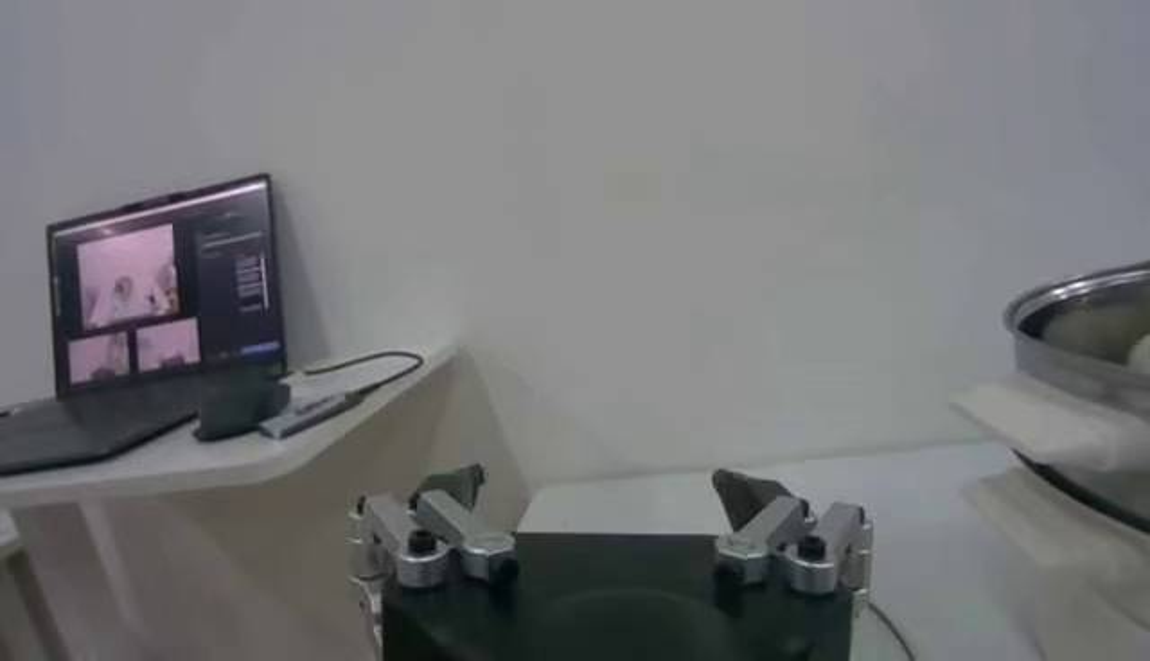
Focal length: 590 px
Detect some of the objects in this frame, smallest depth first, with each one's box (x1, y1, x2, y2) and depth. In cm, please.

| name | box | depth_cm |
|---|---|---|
| silver metal pot | [1004, 262, 1150, 417] | 27.0 |
| black laptop | [0, 176, 286, 474] | 77.5 |

